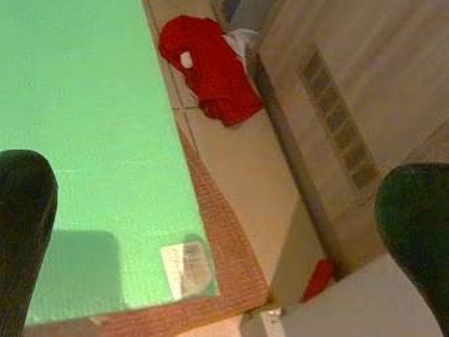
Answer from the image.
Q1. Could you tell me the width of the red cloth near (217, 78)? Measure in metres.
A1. about 0.112 metres

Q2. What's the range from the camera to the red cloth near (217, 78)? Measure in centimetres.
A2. about 98.5 centimetres

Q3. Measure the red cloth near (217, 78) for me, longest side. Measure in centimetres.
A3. about 24.3 centimetres

